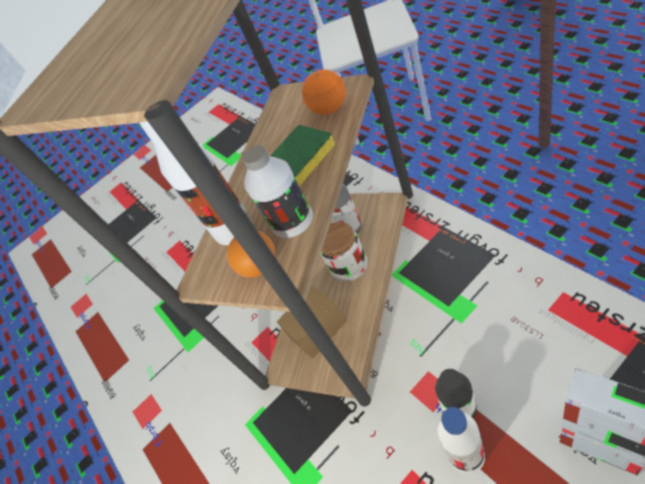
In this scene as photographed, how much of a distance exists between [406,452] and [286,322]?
28.5 cm

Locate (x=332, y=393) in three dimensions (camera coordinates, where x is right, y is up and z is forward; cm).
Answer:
(1.6, -25.8, 83.7)

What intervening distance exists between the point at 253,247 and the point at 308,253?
0.164 meters

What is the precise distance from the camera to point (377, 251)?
983 mm

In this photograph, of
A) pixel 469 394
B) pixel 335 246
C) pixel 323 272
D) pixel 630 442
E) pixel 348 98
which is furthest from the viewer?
pixel 323 272

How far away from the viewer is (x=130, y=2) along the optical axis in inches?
20.60

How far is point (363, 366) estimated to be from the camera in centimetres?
84.5

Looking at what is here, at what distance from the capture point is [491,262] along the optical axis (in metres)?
0.897

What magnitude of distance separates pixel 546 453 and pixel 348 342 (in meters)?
0.350

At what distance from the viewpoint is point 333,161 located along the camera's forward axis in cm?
72.7

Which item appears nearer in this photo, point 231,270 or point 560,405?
point 231,270

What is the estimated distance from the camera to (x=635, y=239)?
176.1 cm

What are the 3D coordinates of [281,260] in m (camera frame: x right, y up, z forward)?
(-0.053, -0.024, 0.643)

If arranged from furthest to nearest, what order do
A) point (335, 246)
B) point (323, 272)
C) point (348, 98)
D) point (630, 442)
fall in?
point (323, 272)
point (335, 246)
point (348, 98)
point (630, 442)

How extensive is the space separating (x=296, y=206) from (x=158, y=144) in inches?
7.12

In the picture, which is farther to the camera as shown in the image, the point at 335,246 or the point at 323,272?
the point at 323,272

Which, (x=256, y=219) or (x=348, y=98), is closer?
(x=256, y=219)

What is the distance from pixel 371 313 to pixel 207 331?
0.316 metres

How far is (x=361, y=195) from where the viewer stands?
109.0cm

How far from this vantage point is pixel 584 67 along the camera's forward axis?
2.362m

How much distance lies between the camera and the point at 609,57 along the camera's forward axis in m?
2.345

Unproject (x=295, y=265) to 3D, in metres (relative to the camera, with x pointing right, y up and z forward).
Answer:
(-0.034, -0.030, 0.630)

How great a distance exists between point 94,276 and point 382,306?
0.755 meters
